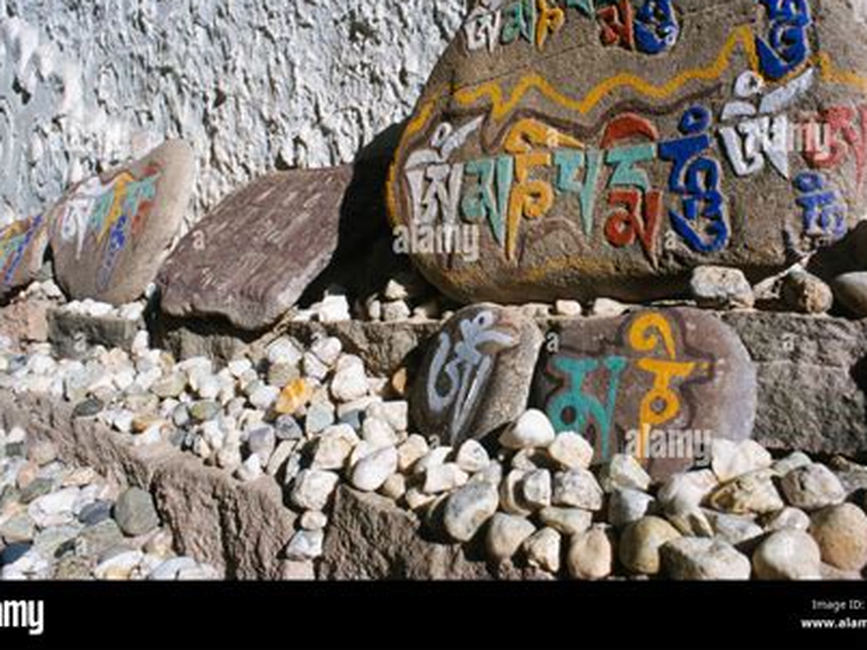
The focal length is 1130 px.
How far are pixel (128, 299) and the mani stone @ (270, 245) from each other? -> about 1.4 ft
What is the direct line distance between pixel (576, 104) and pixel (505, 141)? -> about 0.3 ft
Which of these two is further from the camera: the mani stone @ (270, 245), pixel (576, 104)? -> the mani stone @ (270, 245)
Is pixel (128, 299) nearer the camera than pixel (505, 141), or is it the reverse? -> pixel (505, 141)
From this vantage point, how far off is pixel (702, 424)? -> about 3.7 ft
